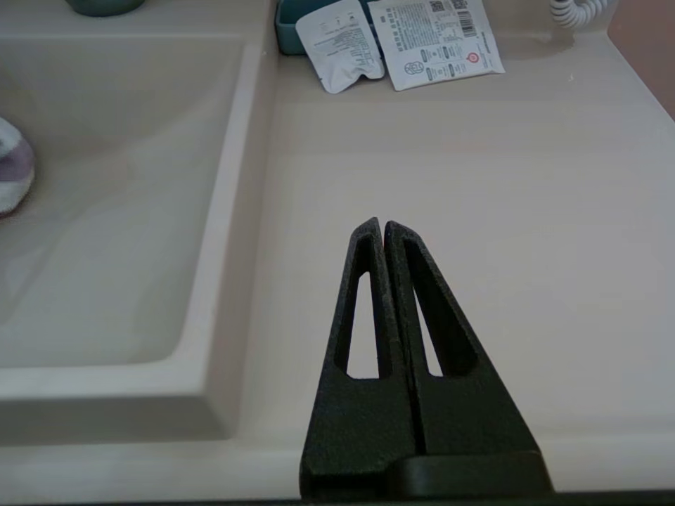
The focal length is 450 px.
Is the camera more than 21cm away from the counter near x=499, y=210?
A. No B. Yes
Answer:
B
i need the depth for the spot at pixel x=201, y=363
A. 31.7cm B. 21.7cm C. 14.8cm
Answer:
B
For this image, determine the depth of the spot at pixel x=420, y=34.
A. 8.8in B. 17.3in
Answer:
B
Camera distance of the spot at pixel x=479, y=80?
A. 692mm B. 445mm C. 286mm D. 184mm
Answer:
B
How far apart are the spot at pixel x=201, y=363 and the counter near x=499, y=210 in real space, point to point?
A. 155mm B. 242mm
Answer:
B
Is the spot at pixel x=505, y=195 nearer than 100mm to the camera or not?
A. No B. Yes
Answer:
A
